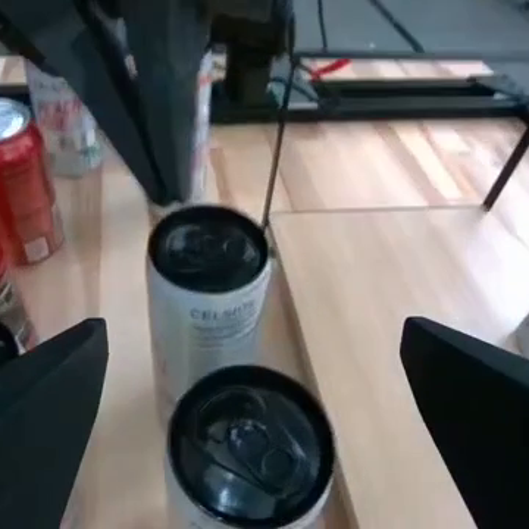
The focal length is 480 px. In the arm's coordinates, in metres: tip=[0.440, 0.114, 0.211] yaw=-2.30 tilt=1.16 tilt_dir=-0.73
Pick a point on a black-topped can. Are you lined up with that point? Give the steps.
Black-topped can: pixel (250, 441)
Spot straight below the gripper: (251, 451)
Offset right in the picture ≈ -0.001 m
Offset up in the picture ≈ 0.004 m
Picture right, in the arm's axes = (cos(yaw), sin(yaw)) = (cos(-2.30), sin(-2.30)) = (-0.666, -0.746)
Picture up, in the arm's axes = (-sin(yaw), cos(yaw)) = (0.746, -0.666)
Move = offset right × picture right + offset up × picture up = -0.001 × (-0.666, -0.746) + 0.004 × (0.746, -0.666) = (0.004, -0.002) m
Goal = tip + move = (0.440, 0.114) + (0.004, -0.002) = (0.444, 0.112) m
Distance to move = √(0.004² + (-0.002)²) = 0.004 m
Lined up (within 0.02 m)? 0.004 < 0.02, so yes
